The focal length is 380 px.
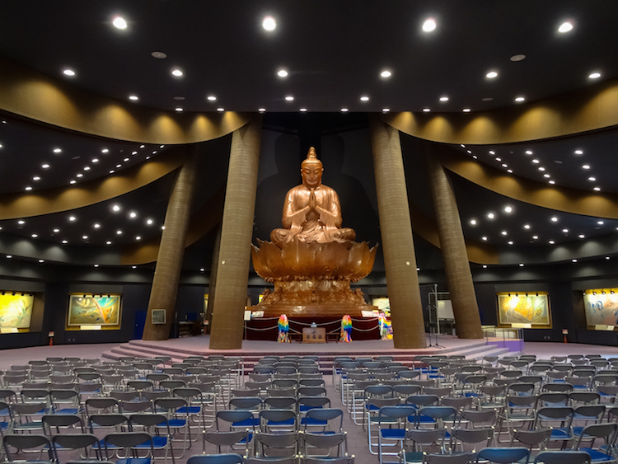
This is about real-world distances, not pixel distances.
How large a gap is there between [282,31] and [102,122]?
579cm

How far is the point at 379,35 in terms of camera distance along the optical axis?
8.17 m

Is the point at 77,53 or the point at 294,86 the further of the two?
the point at 294,86

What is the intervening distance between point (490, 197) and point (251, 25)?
14.2 meters

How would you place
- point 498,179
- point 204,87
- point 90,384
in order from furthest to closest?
point 498,179 → point 204,87 → point 90,384

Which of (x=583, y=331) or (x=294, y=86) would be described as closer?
(x=294, y=86)

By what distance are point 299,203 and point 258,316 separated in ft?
19.3

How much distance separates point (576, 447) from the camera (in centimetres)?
358

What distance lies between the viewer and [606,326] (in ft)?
65.7

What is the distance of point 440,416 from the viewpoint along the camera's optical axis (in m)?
4.22

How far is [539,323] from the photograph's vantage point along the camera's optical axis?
22766mm

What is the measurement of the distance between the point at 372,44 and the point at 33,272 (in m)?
21.7

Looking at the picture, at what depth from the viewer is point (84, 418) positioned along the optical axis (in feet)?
19.5

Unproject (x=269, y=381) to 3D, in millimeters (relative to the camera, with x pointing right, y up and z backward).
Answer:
(-653, -2437, -6277)

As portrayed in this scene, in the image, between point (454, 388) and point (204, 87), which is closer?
point (454, 388)

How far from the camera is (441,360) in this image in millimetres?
8391

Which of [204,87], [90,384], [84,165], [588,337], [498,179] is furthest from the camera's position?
[588,337]

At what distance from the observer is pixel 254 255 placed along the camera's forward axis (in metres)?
19.1

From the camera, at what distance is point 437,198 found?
56.7 feet

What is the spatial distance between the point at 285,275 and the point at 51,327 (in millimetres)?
14555

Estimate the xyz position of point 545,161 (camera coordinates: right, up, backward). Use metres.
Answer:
(7.81, 2.35, -12.72)

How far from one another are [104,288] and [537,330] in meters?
26.2

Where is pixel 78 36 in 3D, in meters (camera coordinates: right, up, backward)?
(-4.74, 4.02, -7.91)
